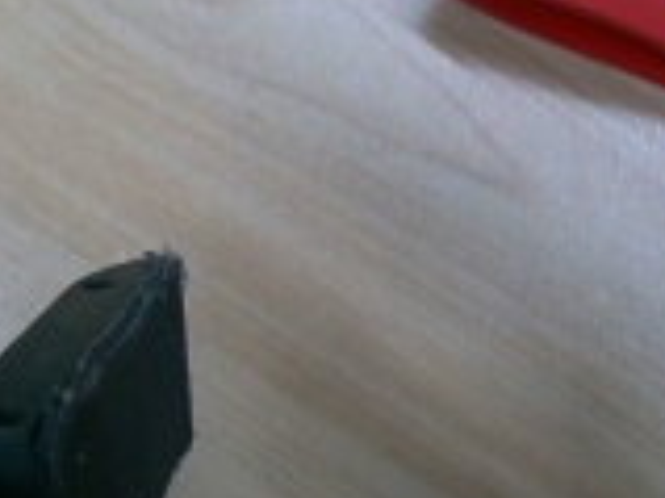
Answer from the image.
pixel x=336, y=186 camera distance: 5.0 inches.
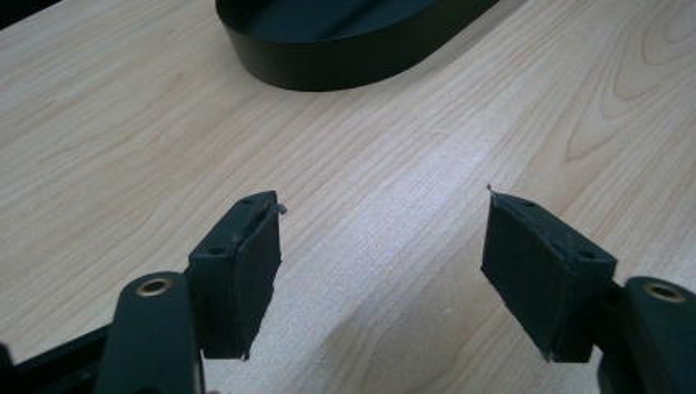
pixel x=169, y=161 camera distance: 7.4 inches.
